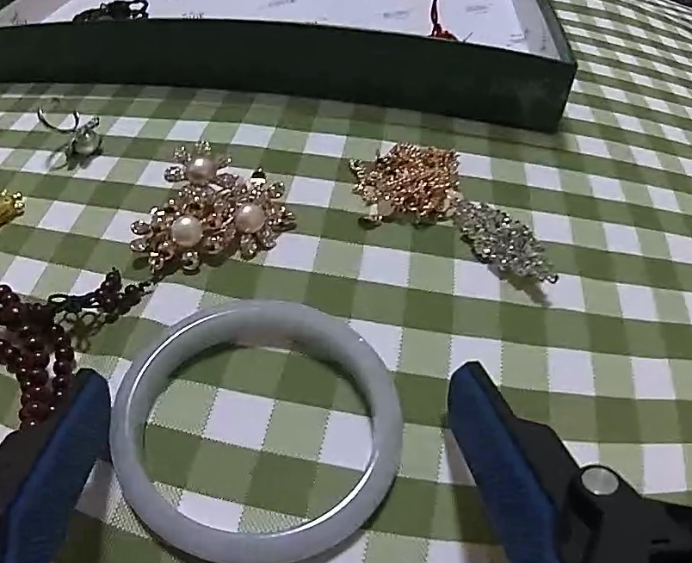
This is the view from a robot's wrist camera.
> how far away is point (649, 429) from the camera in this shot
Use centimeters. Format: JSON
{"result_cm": 12.6}
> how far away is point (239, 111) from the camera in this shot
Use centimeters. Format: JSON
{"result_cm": 21.3}
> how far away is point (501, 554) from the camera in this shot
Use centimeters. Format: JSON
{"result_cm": 10.6}
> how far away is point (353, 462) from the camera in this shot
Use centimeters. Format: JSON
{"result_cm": 12.0}
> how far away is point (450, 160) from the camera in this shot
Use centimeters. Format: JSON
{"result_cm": 18.5}
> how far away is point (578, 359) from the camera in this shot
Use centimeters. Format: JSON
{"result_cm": 14.1}
